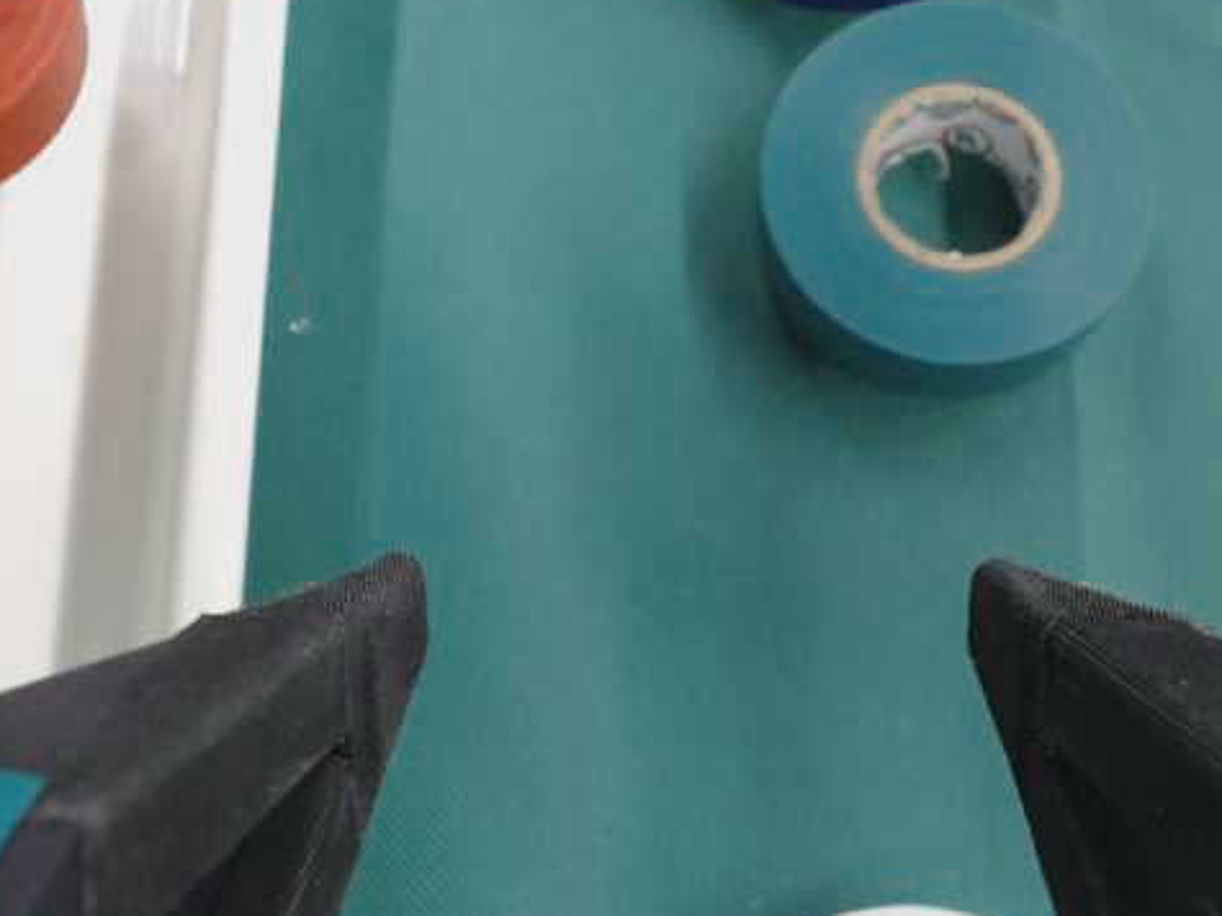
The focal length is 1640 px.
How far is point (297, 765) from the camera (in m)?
0.131
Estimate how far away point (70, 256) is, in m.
0.304
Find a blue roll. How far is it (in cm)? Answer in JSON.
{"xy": [922, 78], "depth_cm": 30.4}
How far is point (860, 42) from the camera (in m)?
0.306
